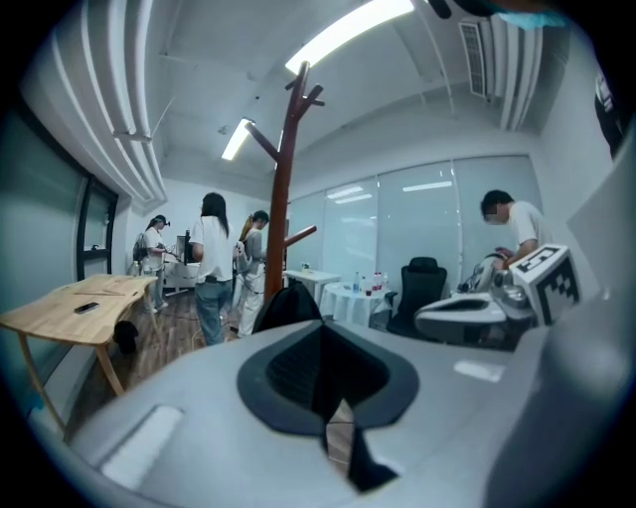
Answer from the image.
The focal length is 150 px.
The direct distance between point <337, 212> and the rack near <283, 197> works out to 268 cm.
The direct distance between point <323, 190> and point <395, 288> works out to 239 cm.
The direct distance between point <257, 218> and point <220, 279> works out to 98 cm.
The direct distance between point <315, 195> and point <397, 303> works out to 270 cm.
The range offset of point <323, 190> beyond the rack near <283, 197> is 283 cm.
